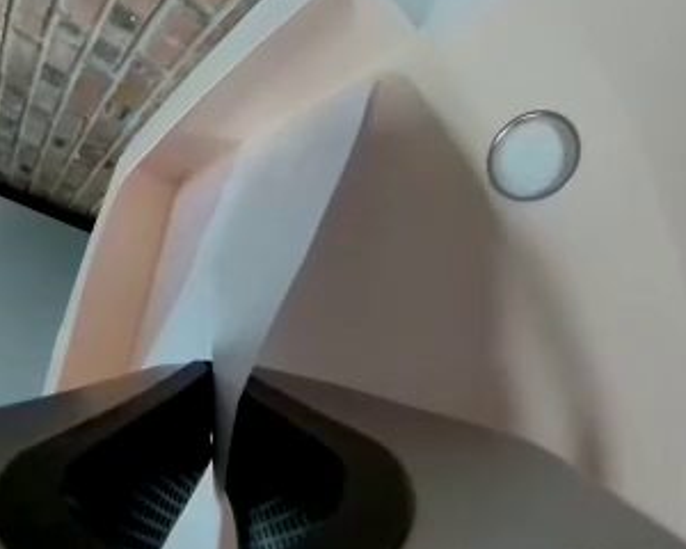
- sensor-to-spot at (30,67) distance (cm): 30.7
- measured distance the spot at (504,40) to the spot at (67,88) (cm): 57.0
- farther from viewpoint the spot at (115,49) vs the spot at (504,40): spot at (115,49)
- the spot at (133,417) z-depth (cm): 6.9
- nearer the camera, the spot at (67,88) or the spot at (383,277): spot at (383,277)
